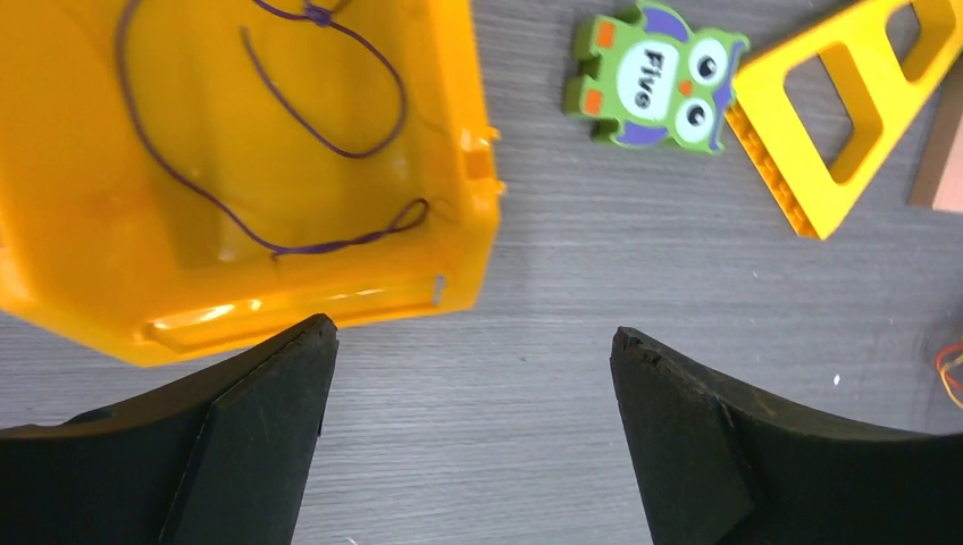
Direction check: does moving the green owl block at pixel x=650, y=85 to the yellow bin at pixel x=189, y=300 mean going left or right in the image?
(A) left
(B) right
A
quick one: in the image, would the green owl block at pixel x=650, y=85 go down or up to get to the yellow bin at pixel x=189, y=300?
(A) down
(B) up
A
